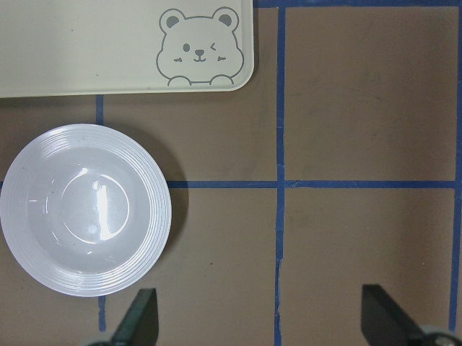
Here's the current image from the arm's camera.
In which lateral direction, left or right, does the tray at <82, 46> sit relative to the gripper?
A) left B) right
A)
In which lateral direction, left or right, does the round plate at <85, 207> sit relative to the gripper?
A) right B) left
B)
Would moving the gripper 60 centimetres in its pointing direction leave it still before the round plate at <85, 207>?
A) No B) Yes
A)
What is the remaining forward travel for the fingers to reach the tray at <82, 46>?
A) 30 centimetres B) 15 centimetres
A)
Vertical offset of the tray at <82, 46> w.r.t. gripper axis, tool frame.
A) down by 20 centimetres B) up by 20 centimetres
B)
